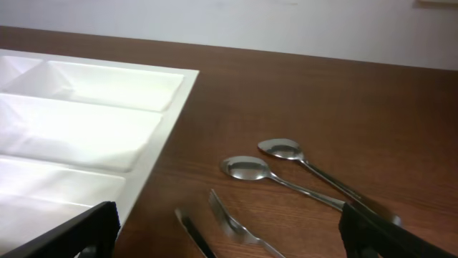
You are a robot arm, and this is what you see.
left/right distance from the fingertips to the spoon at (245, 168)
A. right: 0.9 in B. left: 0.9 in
A.
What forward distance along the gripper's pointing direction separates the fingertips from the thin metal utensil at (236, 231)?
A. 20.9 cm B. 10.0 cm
B.
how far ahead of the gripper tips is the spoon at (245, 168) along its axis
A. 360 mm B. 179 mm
B.
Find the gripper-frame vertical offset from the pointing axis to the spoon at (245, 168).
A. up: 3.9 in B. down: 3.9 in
B.
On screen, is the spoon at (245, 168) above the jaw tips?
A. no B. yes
B.
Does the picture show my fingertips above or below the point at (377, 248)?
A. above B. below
A.
